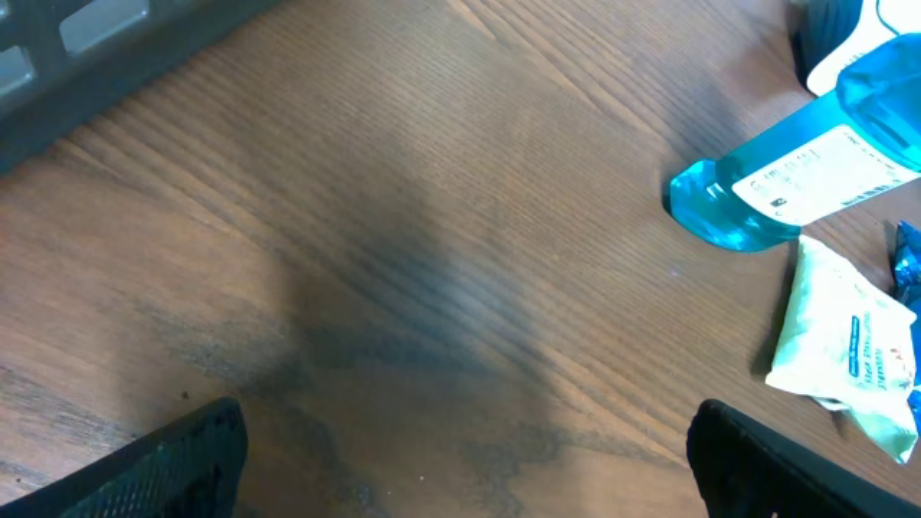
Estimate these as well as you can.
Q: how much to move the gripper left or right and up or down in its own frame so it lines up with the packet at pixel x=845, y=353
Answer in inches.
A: Right: 8.0 inches, down: 3.2 inches
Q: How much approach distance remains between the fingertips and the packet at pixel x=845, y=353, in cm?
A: Approx. 12.9 centimetres
